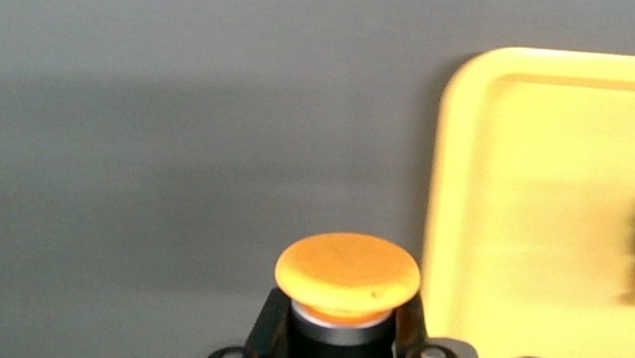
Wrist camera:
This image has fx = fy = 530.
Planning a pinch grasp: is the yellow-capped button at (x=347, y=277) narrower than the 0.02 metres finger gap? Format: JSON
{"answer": false}
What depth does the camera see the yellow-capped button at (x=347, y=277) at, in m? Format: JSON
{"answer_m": 0.137}
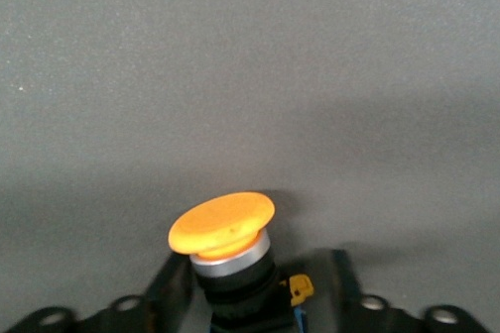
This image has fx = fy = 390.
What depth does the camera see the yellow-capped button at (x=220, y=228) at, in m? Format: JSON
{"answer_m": 0.137}
